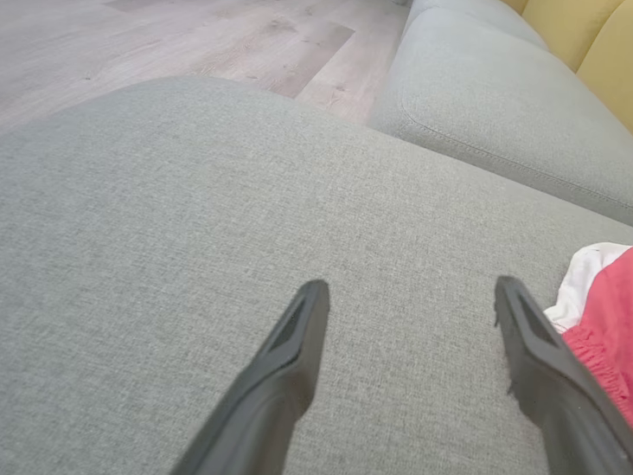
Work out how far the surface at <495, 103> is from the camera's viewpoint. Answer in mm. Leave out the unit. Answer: 647
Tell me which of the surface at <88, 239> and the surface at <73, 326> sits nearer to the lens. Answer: surface at <73, 326>
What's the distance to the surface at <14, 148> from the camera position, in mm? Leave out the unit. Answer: 306
